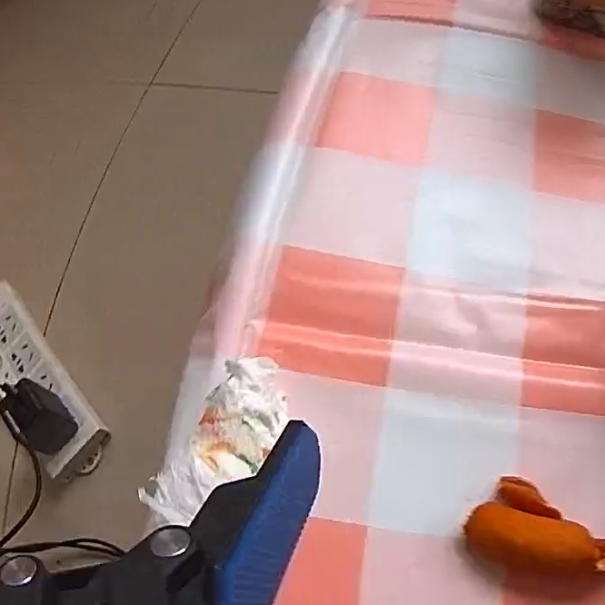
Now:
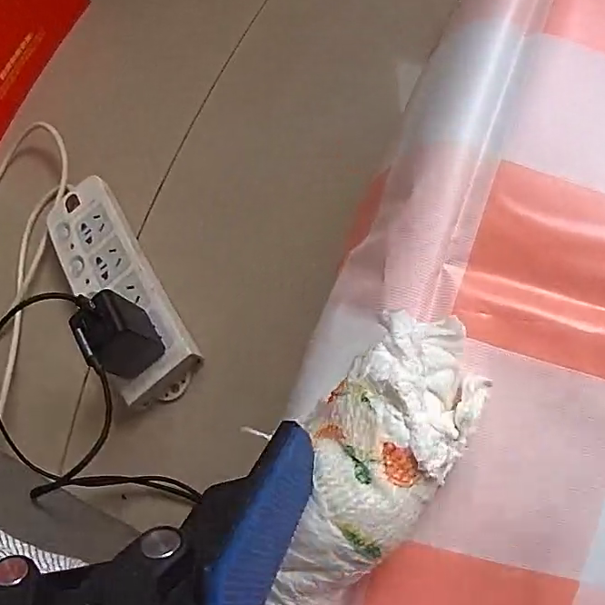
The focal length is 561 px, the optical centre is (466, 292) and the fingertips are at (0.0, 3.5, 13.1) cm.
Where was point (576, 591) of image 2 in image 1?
[366, 534]
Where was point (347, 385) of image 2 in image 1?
[219, 414]
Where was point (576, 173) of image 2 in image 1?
[337, 247]
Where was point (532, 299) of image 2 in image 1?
[309, 336]
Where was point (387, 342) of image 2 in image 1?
[245, 381]
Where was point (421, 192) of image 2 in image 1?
[233, 273]
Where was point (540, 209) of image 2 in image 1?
[311, 275]
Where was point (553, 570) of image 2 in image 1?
[346, 518]
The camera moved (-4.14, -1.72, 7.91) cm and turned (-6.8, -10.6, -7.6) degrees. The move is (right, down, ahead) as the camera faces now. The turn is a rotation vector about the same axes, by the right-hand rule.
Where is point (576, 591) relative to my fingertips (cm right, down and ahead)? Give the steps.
In image 1: (366, 534)
Lens distortion: too large to triangulate
Depth ≈ 13.8 cm
Right of the camera ≈ 3.1 cm
Down from the camera ≈ 8.3 cm
From the fingertips = (right, down, depth) - fingertips = (3.1, 8.3, 13.8) - (0.0, 3.5, 13.1) = (3.1, 4.8, 0.7) cm
Between the fingers? no
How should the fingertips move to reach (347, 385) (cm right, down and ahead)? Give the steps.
In image 1: (219, 414)
Lens distortion: too large to triangulate
Depth ≈ 13.7 cm
Right of the camera = (x - centre x) × depth / focal length = (347 - 466) × 13.7 / 561 = -2.9 cm
Down from the camera = (y - centre y) × depth / focal length = (385 - 292) × 13.7 / 561 = 2.3 cm
From the fingertips = (right, down, depth) - fingertips = (-2.9, 2.3, 13.7) - (0.0, 3.5, 13.1) = (-2.9, -1.2, 0.6) cm
Between the fingers? maybe
